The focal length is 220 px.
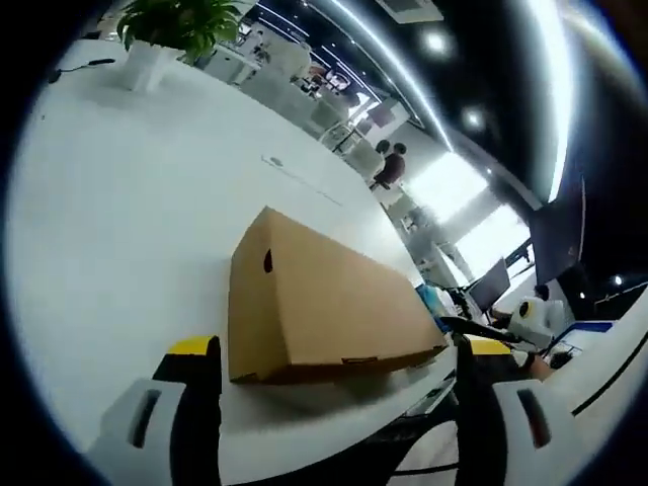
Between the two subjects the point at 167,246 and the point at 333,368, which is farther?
the point at 167,246

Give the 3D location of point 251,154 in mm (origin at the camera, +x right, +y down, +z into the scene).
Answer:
(-197, -217, 446)

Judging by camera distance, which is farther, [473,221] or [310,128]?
[473,221]

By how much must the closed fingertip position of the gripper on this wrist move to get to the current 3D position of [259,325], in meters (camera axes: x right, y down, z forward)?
(-0.054, 0.009, 0.023)

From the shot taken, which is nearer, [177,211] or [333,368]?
[333,368]

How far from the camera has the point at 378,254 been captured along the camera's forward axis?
24.77 inches

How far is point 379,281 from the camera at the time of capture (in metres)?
0.28

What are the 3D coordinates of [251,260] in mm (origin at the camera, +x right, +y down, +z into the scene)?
(-80, 14, 194)

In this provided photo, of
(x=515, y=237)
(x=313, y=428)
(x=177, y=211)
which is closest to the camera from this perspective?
(x=313, y=428)

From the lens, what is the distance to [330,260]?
22.5cm

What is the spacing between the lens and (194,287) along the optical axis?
18.7 centimetres

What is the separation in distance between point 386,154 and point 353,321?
3.50m

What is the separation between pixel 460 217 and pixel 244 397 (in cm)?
482.4

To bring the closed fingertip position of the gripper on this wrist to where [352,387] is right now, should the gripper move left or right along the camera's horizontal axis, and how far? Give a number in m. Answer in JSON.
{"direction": "right", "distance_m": 0.027}

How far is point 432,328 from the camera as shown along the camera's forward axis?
0.31 metres

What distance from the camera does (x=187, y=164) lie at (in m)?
0.27

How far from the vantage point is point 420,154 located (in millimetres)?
5154

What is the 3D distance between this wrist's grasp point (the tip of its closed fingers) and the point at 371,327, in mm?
88

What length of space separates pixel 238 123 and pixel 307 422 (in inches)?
27.20

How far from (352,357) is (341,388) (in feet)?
0.43

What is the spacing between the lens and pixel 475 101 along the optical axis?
2525mm

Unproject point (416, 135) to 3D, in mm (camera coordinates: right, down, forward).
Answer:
(2420, -3303, 5427)

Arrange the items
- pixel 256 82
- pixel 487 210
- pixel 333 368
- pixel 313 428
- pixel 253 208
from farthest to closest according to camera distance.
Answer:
pixel 487 210 > pixel 256 82 > pixel 253 208 > pixel 313 428 > pixel 333 368

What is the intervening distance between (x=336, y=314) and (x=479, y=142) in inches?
197.45

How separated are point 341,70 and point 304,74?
2.909ft

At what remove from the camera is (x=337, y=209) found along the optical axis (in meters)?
0.62

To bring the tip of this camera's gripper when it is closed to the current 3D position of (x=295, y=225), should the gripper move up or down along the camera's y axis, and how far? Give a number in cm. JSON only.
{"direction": "up", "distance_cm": 7.2}
